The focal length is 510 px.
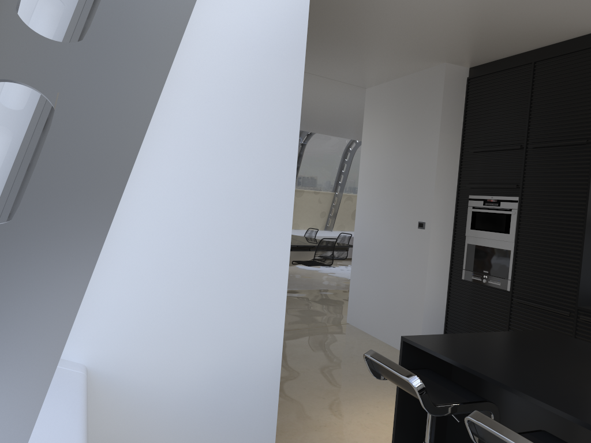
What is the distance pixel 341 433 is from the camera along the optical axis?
3.31 metres

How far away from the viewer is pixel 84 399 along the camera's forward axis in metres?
2.02

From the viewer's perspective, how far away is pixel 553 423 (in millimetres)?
2085

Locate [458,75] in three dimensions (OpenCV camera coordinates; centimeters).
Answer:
(158, -142, 497)

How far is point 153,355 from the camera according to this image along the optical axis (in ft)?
8.25

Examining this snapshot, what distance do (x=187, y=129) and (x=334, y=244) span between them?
5880 mm

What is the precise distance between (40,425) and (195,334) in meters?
0.97

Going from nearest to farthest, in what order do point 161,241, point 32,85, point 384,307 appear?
point 32,85 < point 161,241 < point 384,307

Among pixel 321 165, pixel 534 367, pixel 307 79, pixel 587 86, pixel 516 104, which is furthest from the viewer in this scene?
pixel 321 165

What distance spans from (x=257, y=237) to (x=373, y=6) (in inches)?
80.1

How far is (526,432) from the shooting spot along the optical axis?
5.82ft

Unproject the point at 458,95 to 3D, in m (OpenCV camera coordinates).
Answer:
(1.59, -1.23, 4.99)

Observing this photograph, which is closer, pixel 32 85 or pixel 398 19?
pixel 32 85

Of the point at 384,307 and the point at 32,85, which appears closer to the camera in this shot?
the point at 32,85

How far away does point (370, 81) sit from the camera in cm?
589

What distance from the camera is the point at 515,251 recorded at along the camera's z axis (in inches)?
172

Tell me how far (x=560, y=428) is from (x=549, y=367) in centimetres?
25

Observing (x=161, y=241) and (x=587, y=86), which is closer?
(x=161, y=241)

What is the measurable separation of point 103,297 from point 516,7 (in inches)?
126

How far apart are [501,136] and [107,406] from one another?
152 inches

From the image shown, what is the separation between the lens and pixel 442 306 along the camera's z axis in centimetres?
510

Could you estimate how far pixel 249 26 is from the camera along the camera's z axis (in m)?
2.58

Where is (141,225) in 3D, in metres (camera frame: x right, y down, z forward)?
(-0.74, 0.02, 2.45)
